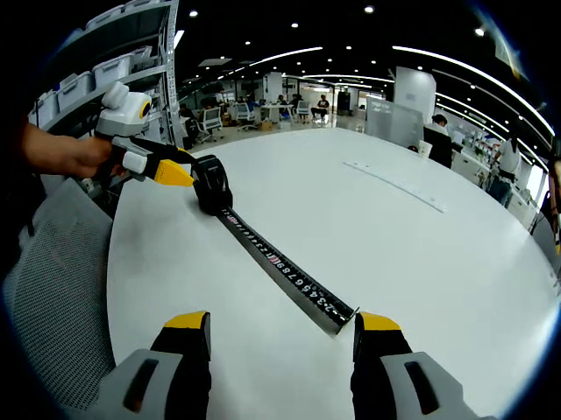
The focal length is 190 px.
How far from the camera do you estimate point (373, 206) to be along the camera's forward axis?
309 millimetres

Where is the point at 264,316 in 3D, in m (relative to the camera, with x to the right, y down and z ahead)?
(-0.018, 0.087, 0.158)

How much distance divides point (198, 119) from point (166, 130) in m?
2.567

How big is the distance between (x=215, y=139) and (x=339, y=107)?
3843 millimetres

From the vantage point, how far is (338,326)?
0.446 feet

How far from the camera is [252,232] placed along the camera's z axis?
238 mm

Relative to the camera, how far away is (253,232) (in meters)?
0.239

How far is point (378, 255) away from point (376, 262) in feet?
0.040

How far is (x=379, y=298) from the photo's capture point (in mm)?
168

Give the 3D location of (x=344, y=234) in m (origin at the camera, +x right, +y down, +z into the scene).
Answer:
(0.085, 0.017, 0.249)

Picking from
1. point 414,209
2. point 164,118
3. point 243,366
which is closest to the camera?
point 243,366

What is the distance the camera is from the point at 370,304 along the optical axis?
164 mm

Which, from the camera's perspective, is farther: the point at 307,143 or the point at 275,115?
the point at 275,115

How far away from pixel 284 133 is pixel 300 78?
5576 mm

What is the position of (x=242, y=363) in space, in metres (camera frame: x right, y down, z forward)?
(-0.034, 0.118, 0.120)

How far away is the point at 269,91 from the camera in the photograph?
4630 millimetres

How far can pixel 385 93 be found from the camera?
4029mm

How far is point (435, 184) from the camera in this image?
42.7 cm

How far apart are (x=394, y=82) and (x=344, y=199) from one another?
594.1 cm

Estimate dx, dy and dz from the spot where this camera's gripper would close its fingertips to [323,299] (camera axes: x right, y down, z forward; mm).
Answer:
(33, 8, 31)

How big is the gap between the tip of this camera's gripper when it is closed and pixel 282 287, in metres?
0.057

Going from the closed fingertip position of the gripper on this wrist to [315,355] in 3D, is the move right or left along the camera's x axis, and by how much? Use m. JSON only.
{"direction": "right", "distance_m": 0.023}

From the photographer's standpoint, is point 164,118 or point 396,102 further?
point 396,102

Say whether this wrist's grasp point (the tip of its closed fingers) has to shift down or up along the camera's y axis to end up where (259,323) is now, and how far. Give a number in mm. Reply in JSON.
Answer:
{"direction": "down", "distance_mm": 30}

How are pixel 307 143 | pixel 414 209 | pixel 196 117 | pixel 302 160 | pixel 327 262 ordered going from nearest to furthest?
1. pixel 327 262
2. pixel 414 209
3. pixel 302 160
4. pixel 307 143
5. pixel 196 117

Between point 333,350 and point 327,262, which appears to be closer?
point 333,350

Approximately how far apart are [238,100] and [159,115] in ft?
15.731
